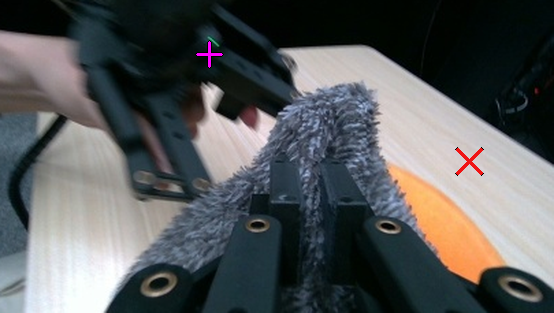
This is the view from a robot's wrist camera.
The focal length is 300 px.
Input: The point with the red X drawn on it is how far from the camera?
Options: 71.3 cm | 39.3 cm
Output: 39.3 cm
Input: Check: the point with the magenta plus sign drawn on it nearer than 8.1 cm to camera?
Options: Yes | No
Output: No
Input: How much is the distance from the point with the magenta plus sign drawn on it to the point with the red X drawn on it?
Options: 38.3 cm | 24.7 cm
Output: 38.3 cm
